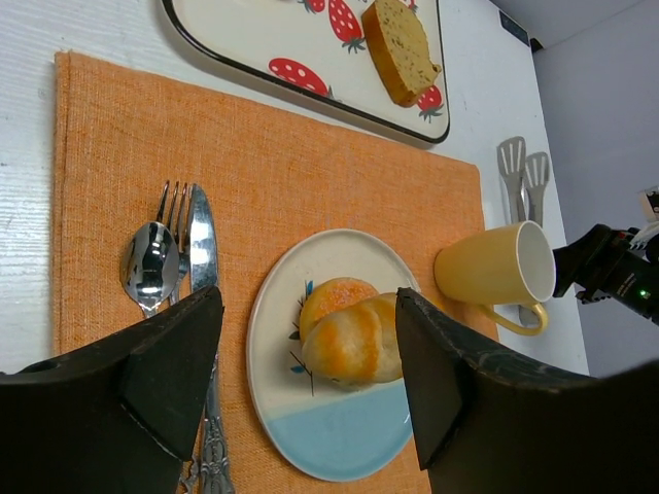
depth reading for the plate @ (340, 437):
33 centimeters
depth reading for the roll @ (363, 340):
27 centimeters
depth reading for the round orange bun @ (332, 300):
31 centimeters
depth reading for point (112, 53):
28 centimeters
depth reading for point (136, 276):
24 centimeters
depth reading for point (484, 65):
63 centimeters
